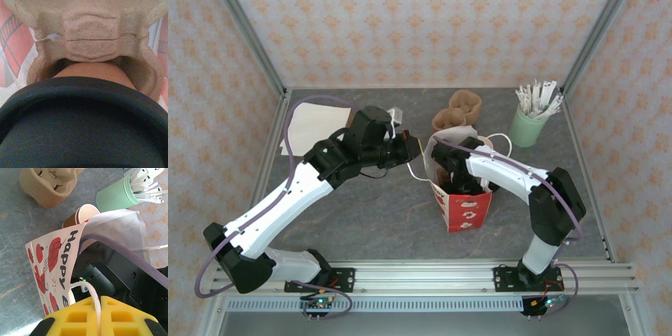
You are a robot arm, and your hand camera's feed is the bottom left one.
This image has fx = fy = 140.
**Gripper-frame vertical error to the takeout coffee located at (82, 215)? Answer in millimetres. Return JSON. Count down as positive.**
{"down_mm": -3}

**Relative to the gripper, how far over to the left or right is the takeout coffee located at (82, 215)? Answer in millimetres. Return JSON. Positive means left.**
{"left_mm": 44}

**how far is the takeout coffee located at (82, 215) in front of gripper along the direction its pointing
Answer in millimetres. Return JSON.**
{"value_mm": 293}

